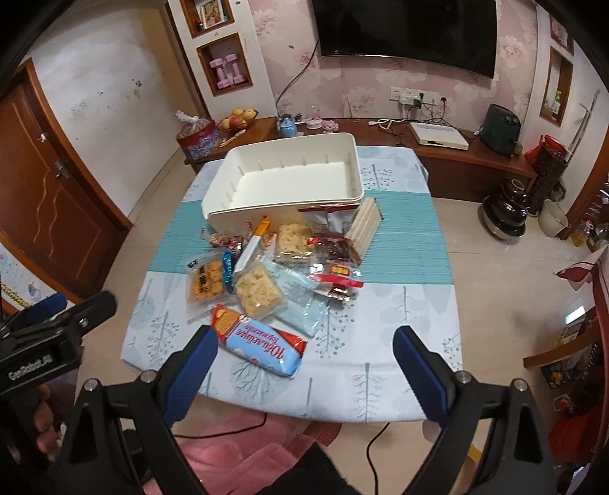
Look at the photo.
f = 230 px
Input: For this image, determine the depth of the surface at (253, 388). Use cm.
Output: Approximately 31.4 centimeters.
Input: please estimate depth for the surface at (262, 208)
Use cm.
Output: It's 39.2 centimeters away.
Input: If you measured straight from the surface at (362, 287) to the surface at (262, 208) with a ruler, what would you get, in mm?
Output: About 217 millimeters, straight-line.
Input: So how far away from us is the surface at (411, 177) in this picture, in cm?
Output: It's about 49.7 centimeters away.
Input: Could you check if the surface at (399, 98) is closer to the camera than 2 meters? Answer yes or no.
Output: Yes.
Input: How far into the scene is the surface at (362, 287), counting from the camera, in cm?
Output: Somewhere near 37.4 centimeters.
